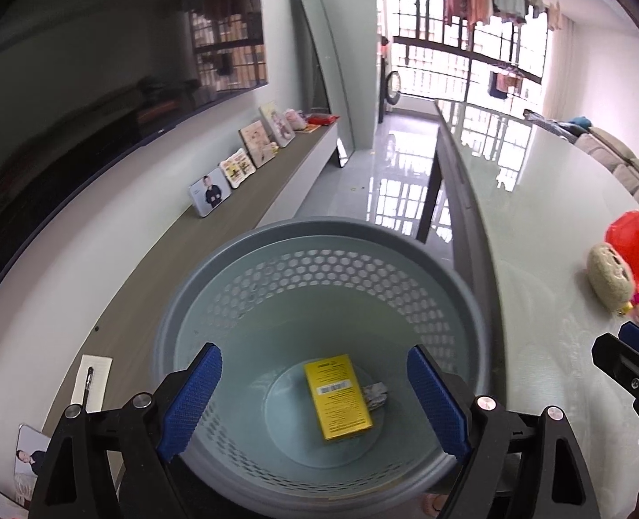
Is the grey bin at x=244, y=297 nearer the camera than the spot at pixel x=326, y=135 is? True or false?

true

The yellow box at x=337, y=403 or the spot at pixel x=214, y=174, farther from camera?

the spot at pixel x=214, y=174

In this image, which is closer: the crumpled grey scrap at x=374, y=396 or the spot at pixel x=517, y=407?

the spot at pixel x=517, y=407

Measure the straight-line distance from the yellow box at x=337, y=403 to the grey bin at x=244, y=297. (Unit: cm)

18.1 cm

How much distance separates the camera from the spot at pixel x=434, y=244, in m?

1.290 m

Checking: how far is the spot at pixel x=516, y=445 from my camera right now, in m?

0.049 m

